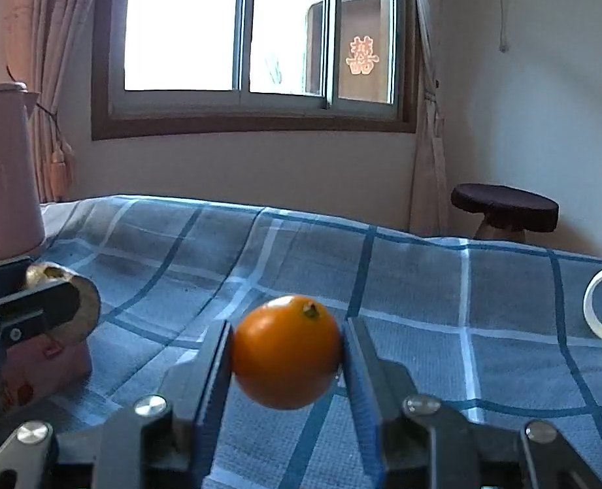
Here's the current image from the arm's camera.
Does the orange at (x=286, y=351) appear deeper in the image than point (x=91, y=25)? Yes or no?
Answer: no
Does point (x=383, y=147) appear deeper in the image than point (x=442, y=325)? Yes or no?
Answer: yes
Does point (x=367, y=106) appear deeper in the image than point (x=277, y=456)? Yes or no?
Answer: yes
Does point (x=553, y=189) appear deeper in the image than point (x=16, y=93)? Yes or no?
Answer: yes
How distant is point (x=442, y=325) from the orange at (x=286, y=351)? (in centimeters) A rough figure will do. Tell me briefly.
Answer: 28 cm or so.
